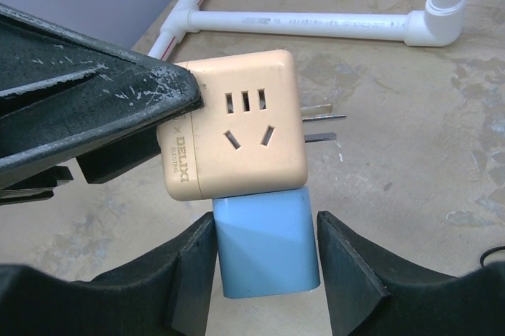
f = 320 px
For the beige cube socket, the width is 5.6 centimeters.
